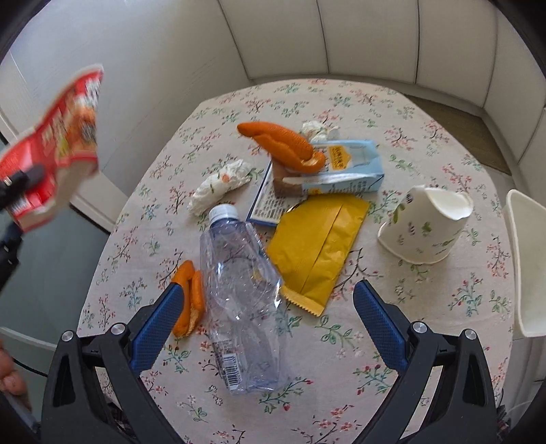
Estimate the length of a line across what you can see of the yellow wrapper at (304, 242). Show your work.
True span ≈ 7.4 cm
Edge pixels: (275, 229), (345, 260)
Span in pixels = sqrt((345 - 275)^2 + (260 - 229)^2) = 77 px
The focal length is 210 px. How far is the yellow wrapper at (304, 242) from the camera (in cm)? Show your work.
Depth = focal length * true span / span in pixels = 210 * 7.4 / 77 = 20.2 cm
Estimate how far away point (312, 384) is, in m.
0.14
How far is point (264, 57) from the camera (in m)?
0.73
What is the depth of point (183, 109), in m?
0.56
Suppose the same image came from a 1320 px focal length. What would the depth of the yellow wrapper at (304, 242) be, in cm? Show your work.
Depth = focal length * true span / span in pixels = 1320 * 7.4 / 77 = 126.9 cm
